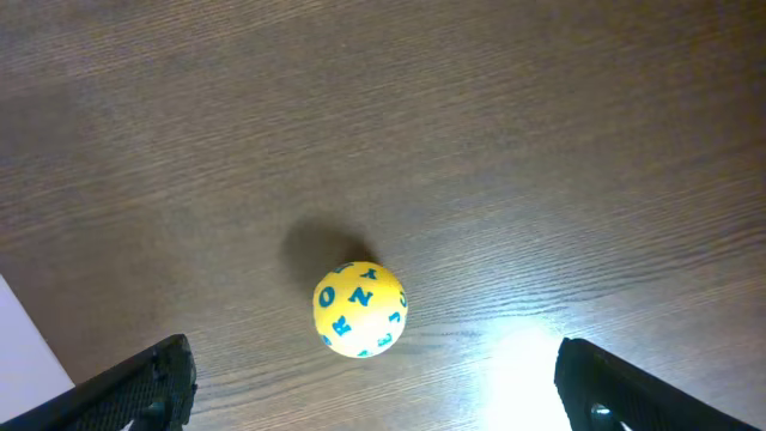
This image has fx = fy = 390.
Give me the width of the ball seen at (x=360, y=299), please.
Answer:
62 millimetres.
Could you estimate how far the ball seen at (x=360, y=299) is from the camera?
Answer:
246 millimetres.
